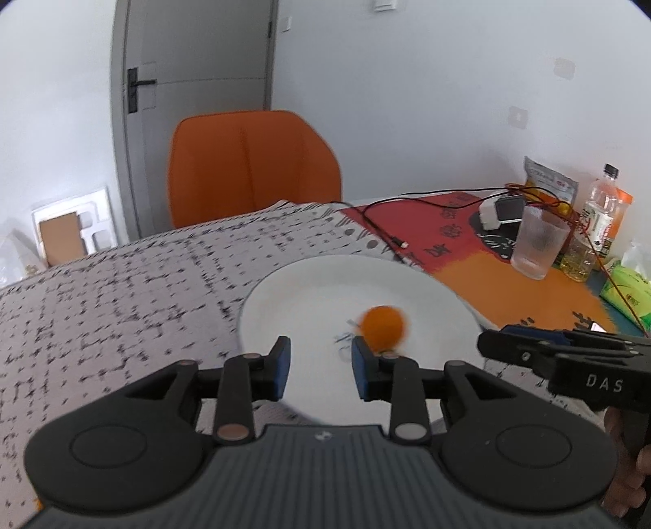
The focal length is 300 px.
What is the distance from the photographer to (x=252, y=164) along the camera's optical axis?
66.9cm

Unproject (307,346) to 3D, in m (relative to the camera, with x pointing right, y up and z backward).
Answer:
(-0.012, -0.060, -0.242)

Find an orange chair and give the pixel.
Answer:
[248,162]

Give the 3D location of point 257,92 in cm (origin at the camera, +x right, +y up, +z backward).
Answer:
(-33.9, 93.6, -134.9)

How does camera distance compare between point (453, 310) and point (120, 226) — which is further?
point (120, 226)

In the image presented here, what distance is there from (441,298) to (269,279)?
6.20 inches

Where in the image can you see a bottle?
(598, 219)

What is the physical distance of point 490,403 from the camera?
0.07 meters

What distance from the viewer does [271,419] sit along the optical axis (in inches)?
7.36

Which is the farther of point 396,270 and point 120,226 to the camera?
point 120,226

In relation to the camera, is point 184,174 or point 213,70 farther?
point 213,70

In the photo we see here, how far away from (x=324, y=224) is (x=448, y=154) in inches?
21.95

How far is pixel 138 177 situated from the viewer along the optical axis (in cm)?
120.9

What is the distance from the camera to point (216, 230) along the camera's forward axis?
0.41m

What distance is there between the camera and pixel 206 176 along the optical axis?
574mm

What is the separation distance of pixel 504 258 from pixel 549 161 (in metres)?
0.35

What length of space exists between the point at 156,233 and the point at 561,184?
1634mm

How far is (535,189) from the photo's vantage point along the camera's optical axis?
0.52 metres

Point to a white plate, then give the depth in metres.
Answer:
[325, 280], 0.293 metres

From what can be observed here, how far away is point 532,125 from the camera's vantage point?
0.53 m
